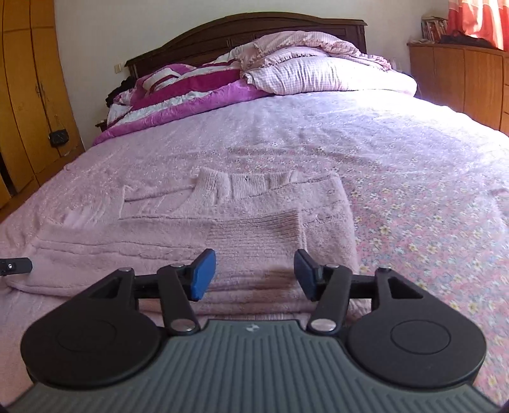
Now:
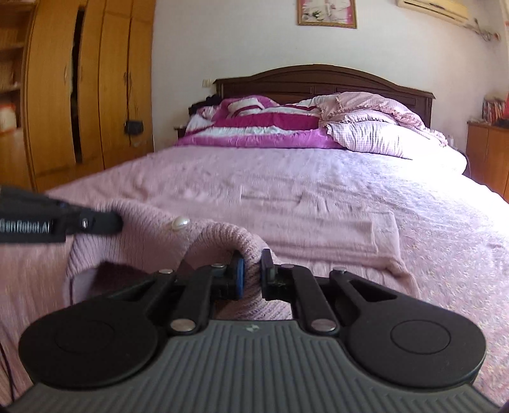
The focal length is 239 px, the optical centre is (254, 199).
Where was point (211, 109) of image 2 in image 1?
[126, 93]
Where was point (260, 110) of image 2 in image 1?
[176, 79]
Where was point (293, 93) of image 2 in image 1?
[210, 52]
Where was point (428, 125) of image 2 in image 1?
[365, 52]
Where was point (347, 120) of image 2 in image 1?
[268, 63]
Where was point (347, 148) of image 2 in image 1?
[274, 93]
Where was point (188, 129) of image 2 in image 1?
[109, 122]
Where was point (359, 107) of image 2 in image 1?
[280, 47]
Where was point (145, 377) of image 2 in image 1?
on the gripper
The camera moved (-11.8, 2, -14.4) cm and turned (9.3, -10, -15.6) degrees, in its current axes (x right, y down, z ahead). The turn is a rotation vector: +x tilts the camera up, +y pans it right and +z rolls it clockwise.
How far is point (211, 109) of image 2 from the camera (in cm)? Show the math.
Same point in image 1: (126, 93)
Lens distortion: too large to triangulate
Estimated depth ≈ 210.3 cm
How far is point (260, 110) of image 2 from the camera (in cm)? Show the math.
Same point in image 1: (176, 79)
Lens distortion: too large to triangulate
Estimated depth ≈ 184.5 cm
